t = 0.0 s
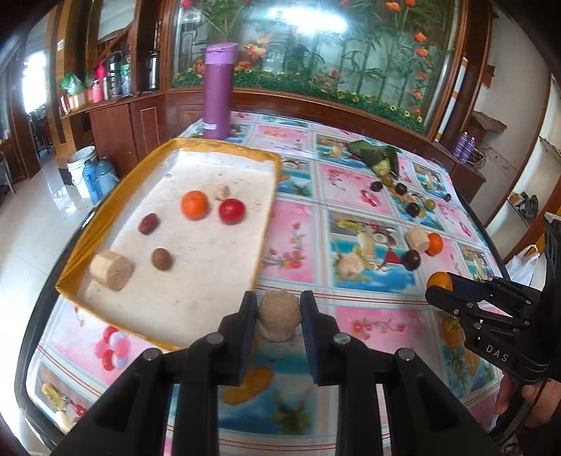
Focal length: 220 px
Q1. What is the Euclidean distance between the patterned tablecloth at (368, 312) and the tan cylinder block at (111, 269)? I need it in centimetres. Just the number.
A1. 26.2

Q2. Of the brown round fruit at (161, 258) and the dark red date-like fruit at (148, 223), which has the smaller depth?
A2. brown round fruit

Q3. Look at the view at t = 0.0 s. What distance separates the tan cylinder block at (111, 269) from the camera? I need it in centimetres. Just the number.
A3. 15.9

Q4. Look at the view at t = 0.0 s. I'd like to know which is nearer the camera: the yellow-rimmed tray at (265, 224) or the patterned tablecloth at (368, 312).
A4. patterned tablecloth

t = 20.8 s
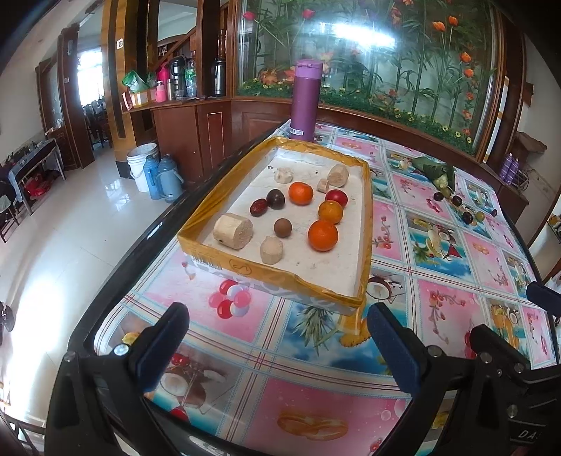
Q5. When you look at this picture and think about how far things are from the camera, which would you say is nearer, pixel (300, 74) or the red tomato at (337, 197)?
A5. red tomato at (337, 197)

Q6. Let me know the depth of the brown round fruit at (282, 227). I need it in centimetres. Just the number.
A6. 24.9

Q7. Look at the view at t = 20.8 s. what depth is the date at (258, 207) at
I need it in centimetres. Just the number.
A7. 27.9

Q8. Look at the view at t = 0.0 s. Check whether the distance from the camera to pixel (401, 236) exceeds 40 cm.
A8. No

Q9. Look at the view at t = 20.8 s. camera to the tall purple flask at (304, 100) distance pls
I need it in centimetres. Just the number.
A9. 41.5

